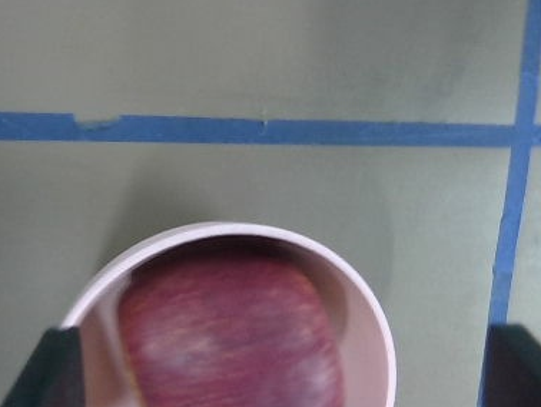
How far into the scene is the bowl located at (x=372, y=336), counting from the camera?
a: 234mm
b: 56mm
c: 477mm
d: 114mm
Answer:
a
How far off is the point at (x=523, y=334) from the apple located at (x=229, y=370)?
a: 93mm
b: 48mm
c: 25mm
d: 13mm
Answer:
a
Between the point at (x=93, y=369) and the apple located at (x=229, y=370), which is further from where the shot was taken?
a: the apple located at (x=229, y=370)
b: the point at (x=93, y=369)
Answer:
b
